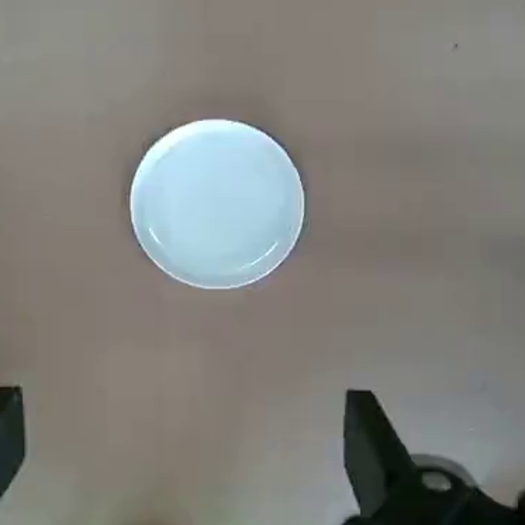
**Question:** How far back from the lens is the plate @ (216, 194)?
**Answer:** Maybe 59.2 cm.

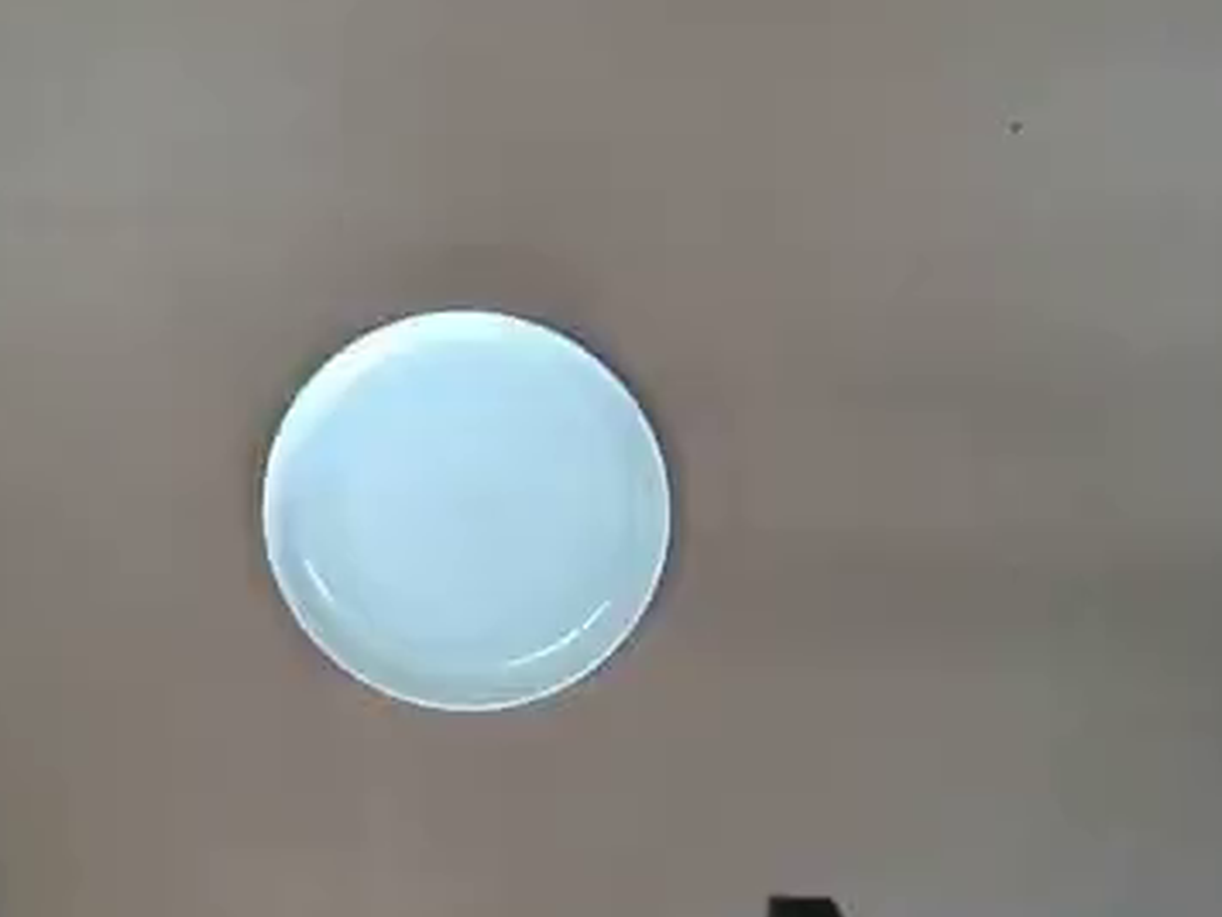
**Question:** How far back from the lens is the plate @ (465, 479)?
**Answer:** Maybe 61.4 cm.

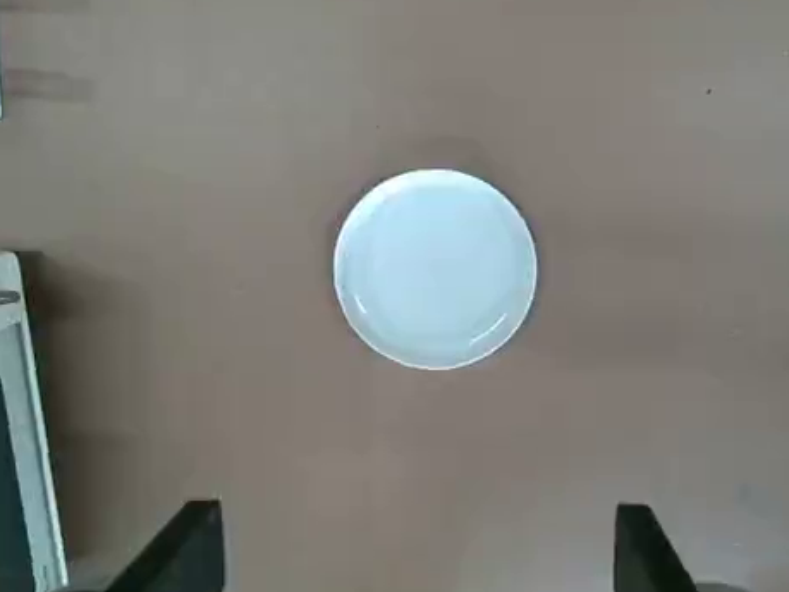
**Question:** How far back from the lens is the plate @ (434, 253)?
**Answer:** Maybe 61.6 cm.

